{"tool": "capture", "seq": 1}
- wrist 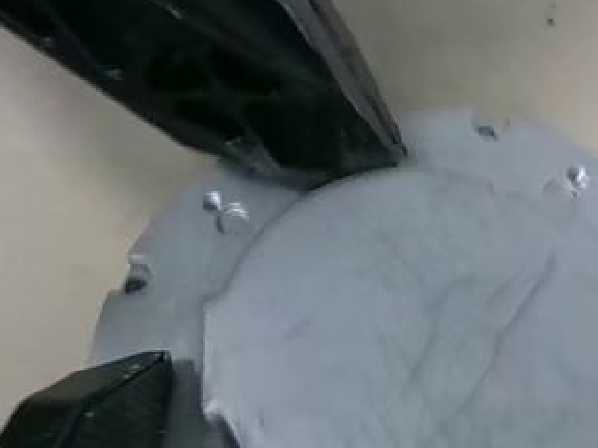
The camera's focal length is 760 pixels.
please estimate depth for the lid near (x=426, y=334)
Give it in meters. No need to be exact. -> Maybe 0.10 m.
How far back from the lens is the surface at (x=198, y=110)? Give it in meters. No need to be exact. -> Approximately 0.11 m.
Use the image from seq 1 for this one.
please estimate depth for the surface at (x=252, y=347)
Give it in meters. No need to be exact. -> Looks like 0.10 m.
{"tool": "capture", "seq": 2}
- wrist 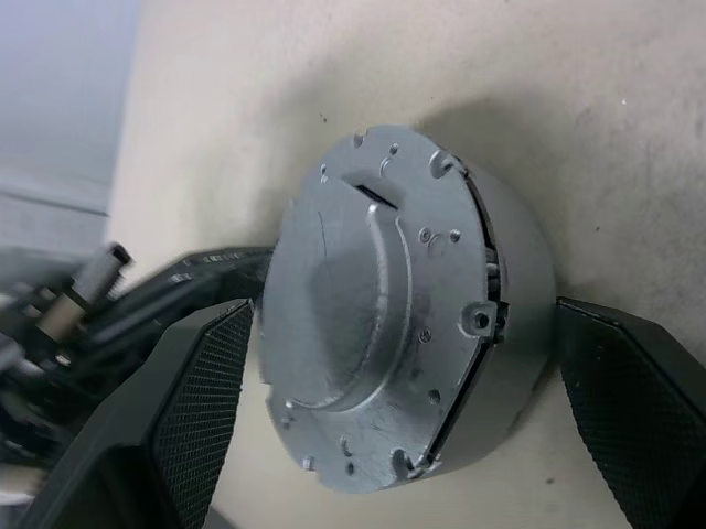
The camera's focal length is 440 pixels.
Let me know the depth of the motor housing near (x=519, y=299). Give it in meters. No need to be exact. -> That's 0.08 m.
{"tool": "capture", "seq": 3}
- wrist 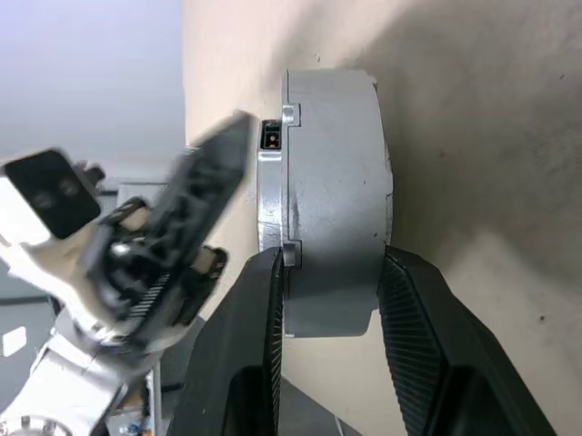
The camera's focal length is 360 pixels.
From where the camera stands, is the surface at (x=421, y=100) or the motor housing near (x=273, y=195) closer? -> The motor housing near (x=273, y=195).
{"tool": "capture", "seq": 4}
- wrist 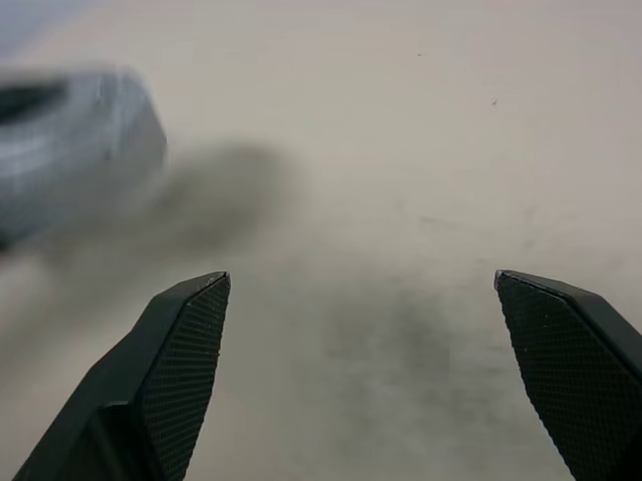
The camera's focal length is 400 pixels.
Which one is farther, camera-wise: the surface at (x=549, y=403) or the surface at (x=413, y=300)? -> The surface at (x=413, y=300) is the farther one.
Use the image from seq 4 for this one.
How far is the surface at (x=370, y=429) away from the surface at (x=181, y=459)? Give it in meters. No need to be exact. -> Best guess: 0.09 m.
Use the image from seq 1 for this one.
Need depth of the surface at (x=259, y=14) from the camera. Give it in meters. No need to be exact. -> Maybe 0.10 m.
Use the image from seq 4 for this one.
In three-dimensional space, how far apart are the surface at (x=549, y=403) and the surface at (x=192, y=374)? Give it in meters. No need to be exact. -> The distance is about 0.07 m.
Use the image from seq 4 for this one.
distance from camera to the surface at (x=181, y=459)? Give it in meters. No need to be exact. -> 0.07 m.
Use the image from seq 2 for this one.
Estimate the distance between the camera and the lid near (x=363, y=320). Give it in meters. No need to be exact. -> 0.10 m or so.
